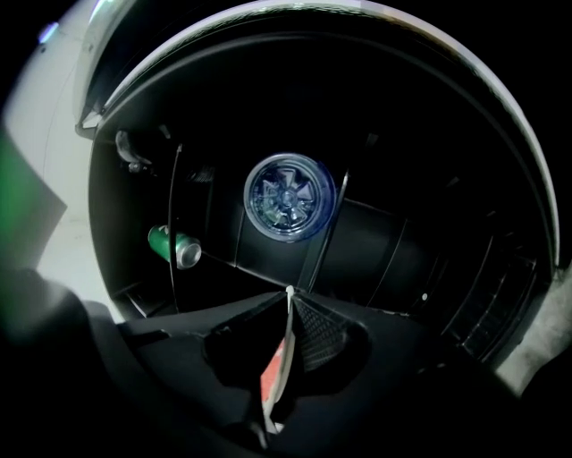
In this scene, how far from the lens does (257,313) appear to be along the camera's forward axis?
6.7cm

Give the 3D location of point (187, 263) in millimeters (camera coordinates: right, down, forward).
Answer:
(-200, 71, 222)

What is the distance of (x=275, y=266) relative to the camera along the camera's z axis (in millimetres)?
416

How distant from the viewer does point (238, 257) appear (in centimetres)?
42.6

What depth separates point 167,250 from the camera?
19.9cm

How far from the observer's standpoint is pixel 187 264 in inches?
8.74

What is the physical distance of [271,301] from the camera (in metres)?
0.08

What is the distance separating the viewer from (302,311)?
3.39 inches

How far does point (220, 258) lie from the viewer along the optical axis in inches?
17.10

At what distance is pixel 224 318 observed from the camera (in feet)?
0.18
